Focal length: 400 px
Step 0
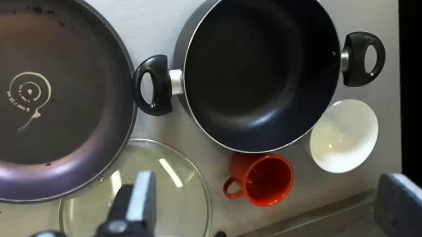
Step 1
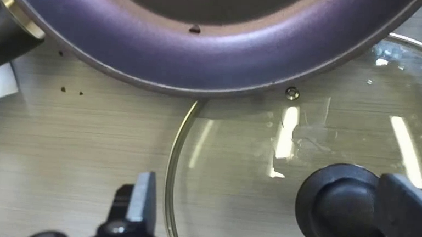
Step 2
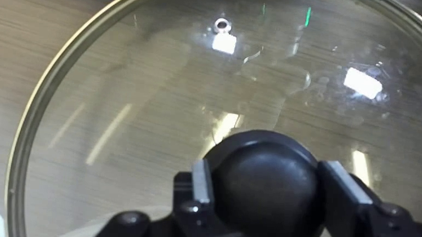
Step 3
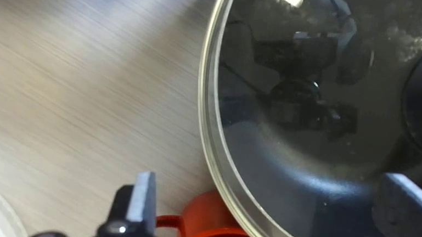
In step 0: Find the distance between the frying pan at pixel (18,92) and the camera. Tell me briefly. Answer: Roughly 58.0 cm from the viewpoint.
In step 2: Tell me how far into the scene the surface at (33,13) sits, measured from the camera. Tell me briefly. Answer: Approximately 26.3 cm.
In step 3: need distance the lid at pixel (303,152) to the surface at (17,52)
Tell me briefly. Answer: roughly 24.5 cm
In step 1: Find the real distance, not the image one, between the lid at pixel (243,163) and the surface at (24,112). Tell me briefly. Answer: Somewhere around 19.4 cm.
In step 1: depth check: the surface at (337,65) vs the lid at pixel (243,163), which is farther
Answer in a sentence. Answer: The lid at pixel (243,163) is the farther one.
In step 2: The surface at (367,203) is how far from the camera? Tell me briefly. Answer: Around 13.4 cm.
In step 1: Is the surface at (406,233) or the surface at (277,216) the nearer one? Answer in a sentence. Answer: The surface at (406,233) is the nearer one.
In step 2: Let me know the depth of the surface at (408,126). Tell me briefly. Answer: About 27.1 cm from the camera.
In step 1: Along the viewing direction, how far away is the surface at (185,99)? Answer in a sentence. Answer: It's roughly 32.3 cm from the lens.
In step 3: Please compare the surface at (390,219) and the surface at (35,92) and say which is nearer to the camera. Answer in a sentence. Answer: It's the surface at (390,219).
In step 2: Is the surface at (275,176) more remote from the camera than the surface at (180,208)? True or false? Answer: True
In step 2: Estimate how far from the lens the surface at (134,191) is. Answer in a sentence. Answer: The depth is 29.5 cm.
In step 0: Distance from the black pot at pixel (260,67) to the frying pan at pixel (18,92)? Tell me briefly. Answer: roughly 38.9 cm
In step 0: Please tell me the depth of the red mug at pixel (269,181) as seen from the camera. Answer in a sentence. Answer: I'd estimate 71.6 cm.
